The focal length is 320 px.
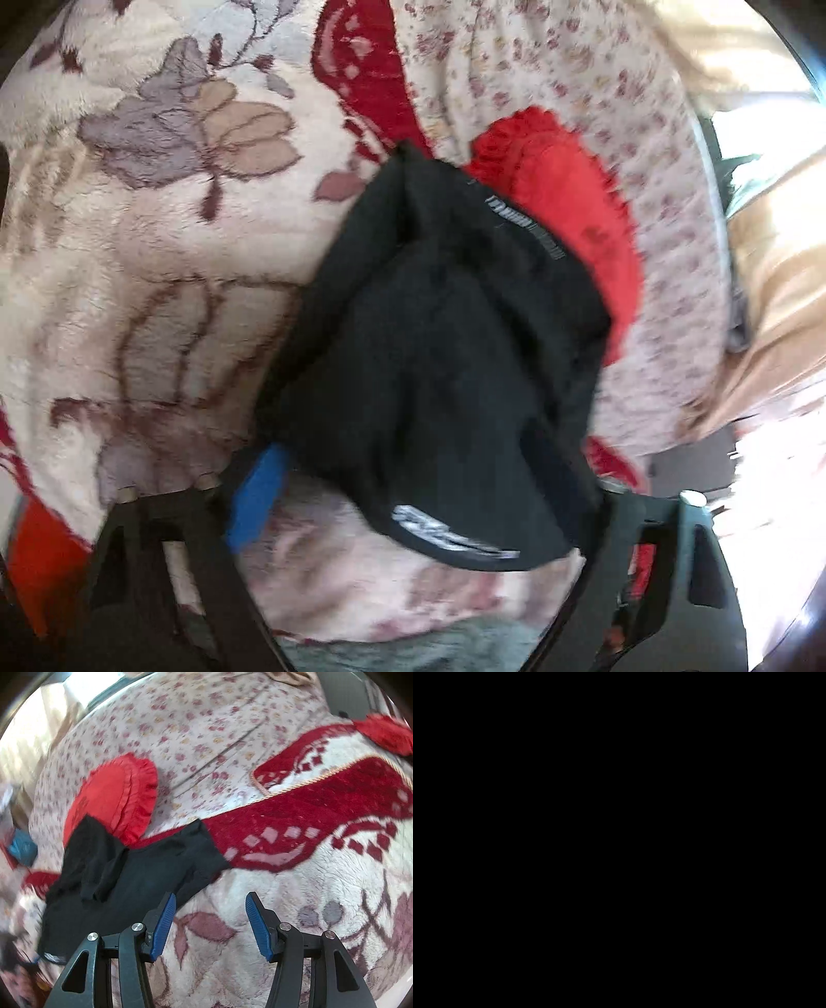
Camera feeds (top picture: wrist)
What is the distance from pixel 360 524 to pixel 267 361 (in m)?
0.087

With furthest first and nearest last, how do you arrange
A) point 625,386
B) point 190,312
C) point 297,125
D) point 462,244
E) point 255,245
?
point 625,386 > point 462,244 > point 297,125 > point 255,245 > point 190,312

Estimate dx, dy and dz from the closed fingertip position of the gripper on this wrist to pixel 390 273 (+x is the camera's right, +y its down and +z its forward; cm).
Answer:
(-0.8, -6.6, 2.0)

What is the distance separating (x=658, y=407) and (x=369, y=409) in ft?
3.241

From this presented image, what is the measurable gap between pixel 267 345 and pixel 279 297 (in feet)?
0.073

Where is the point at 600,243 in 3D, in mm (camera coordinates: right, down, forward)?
(258, -128, 361)

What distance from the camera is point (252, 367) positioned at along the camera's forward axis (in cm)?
11.4

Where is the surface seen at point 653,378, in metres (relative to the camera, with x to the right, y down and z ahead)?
(0.685, 0.112, 0.694)

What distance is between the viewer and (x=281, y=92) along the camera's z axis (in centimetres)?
16.0

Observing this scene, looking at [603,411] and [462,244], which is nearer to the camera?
[462,244]

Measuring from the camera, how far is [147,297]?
87mm

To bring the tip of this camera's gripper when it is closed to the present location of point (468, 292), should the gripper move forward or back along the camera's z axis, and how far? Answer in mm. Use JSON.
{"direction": "forward", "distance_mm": 76}

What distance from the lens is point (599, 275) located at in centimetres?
37.0

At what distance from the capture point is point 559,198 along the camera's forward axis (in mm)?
328

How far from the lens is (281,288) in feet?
0.426

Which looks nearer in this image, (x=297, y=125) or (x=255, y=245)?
(x=255, y=245)

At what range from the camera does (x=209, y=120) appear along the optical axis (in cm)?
11.5

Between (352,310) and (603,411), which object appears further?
(603,411)

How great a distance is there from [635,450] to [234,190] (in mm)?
1144

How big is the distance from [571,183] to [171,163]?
41.8 centimetres

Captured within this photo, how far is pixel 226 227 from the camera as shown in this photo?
0.114 m

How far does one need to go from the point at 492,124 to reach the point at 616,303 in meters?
0.323

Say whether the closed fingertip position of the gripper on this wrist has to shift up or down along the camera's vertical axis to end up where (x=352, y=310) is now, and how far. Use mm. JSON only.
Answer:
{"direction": "up", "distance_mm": 46}

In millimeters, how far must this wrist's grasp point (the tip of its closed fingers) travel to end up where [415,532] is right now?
62

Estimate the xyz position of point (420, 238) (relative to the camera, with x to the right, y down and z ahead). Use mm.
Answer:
(6, -56, 172)

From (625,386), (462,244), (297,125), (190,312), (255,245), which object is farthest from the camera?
(625,386)

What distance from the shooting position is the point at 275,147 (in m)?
0.141
